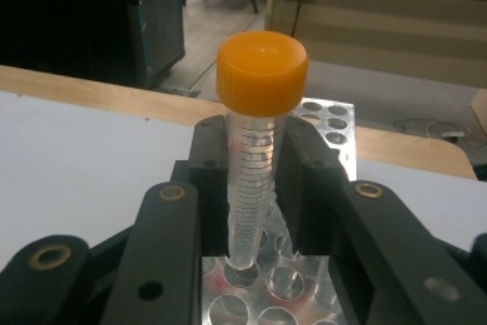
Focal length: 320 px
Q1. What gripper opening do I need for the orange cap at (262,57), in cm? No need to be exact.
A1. 2 cm

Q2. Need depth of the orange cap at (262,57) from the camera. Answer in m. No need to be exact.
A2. 0.06 m

